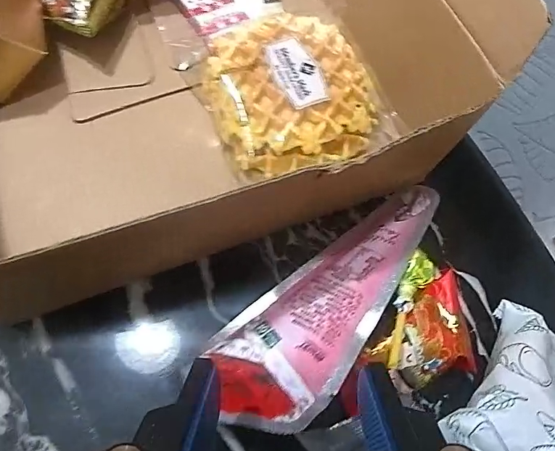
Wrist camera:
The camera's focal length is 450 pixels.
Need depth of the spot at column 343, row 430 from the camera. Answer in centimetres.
Approximately 18.5 cm
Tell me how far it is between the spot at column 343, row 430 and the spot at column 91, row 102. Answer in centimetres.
Approximately 21.0 cm
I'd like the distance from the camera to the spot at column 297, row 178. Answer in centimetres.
Approximately 13.7 cm
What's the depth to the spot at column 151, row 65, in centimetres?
Approximately 23.4 cm
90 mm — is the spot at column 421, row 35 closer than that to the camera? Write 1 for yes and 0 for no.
0
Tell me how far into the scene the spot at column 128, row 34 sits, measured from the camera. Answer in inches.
Approximately 9.4 in
